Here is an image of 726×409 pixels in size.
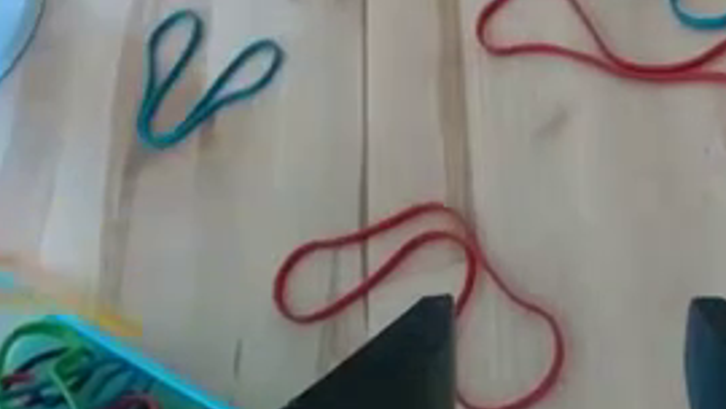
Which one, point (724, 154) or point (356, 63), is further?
point (356, 63)

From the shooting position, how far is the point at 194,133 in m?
0.401

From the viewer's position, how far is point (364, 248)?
32.1cm

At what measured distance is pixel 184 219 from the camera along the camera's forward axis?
0.381 metres

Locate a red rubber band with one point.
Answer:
(466, 248)

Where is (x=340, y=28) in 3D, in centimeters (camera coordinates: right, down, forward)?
(-0.8, -7.6, 38.1)

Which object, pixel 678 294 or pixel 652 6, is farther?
pixel 652 6

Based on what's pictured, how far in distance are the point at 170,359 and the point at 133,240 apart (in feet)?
0.215

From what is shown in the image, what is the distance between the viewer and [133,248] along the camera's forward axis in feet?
1.276

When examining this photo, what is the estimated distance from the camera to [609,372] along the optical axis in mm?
250

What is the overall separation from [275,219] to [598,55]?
0.140m

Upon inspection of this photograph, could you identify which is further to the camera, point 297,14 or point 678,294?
point 297,14

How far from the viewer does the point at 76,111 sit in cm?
45.9

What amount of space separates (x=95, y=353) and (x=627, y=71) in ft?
0.754

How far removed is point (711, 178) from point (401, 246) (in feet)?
0.360

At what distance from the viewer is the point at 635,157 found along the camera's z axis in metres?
0.275

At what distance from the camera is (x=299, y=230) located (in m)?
0.342

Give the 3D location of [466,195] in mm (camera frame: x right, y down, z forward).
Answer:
(37, -3, 305)
